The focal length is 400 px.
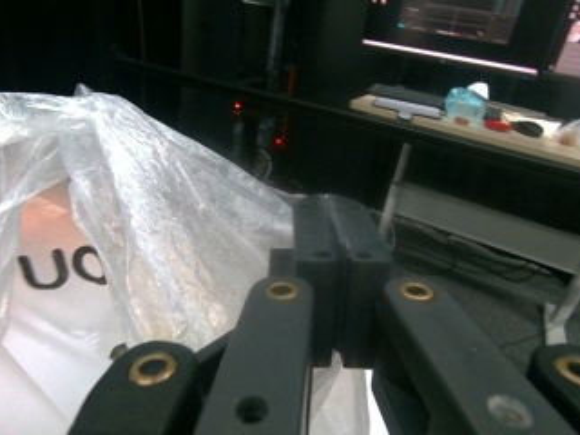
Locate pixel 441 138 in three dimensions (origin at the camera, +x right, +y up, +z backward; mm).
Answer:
(370, 193, -957)

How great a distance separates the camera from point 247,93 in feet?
3.723

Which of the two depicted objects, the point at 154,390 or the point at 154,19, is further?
the point at 154,19

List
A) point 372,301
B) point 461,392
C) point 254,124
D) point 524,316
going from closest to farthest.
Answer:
point 461,392 < point 372,301 < point 524,316 < point 254,124

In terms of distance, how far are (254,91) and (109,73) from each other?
2.076ft

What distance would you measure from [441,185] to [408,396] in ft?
5.207

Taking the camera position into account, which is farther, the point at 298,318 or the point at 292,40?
the point at 292,40

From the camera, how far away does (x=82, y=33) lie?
1.358m

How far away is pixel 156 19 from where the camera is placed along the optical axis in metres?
1.351

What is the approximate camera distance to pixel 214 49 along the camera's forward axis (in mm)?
1518

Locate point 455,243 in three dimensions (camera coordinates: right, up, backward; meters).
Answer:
(0.828, -0.132, -1.955)

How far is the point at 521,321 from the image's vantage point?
152.2 cm

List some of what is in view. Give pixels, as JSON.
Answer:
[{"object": "film", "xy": [95, 202]}]

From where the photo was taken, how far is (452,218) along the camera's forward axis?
1.566 m

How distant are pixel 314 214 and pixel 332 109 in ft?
3.256

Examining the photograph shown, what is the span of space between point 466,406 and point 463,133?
3.567 ft

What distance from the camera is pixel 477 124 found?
3.615 ft

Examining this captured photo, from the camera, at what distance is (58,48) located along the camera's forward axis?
1.336 metres
